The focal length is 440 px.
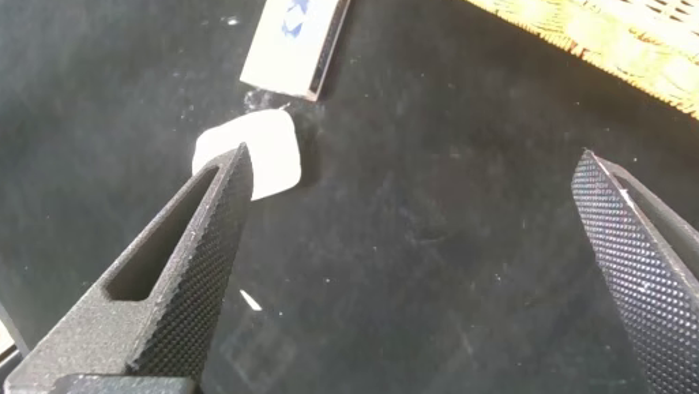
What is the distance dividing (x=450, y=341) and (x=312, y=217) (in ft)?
0.42

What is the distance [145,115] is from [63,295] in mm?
179

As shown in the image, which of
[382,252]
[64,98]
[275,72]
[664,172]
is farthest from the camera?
[64,98]

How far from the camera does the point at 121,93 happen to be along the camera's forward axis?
428 millimetres

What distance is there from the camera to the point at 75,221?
1.400ft

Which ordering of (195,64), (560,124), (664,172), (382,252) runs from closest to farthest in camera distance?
(664,172) → (560,124) → (382,252) → (195,64)

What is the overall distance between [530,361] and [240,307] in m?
0.21

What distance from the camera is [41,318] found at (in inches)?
16.81

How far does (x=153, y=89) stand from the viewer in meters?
0.41

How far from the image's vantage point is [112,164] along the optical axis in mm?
418

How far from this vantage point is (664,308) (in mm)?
82

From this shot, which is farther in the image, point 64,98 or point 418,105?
point 64,98

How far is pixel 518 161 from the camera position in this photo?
0.883 ft

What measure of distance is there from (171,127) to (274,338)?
0.673 feet

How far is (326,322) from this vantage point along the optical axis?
308 millimetres

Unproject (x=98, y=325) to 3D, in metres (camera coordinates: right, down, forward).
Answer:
(-0.044, 0.023, 0.082)

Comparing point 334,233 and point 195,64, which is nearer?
point 334,233

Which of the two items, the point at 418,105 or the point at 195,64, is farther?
the point at 195,64

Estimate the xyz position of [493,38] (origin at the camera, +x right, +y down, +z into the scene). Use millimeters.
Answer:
(97, -106, 287)

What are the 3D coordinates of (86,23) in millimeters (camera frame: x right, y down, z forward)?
(-271, -179, 468)

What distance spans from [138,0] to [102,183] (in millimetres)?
182

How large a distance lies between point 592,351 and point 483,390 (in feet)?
0.22

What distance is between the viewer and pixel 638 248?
9.2 centimetres
